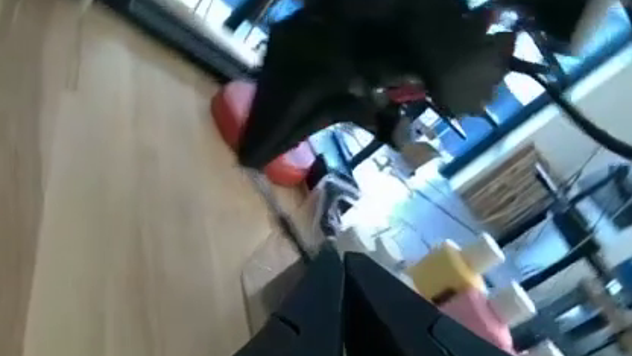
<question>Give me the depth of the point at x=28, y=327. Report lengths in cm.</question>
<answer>roughly 24.6 centimeters</answer>
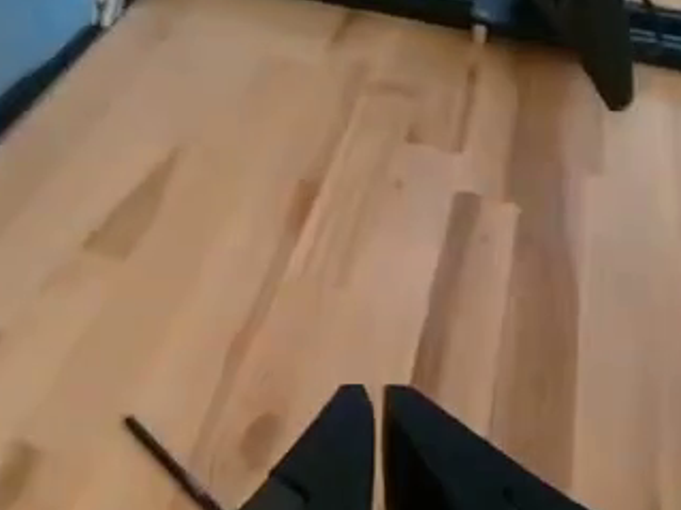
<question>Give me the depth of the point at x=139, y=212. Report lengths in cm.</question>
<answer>roughly 44.5 centimeters</answer>
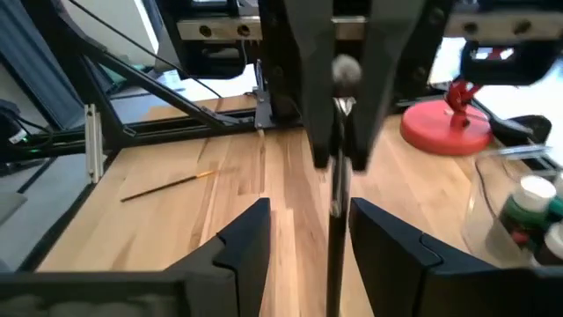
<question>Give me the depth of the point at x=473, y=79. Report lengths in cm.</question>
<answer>roughly 14.3 centimeters</answer>
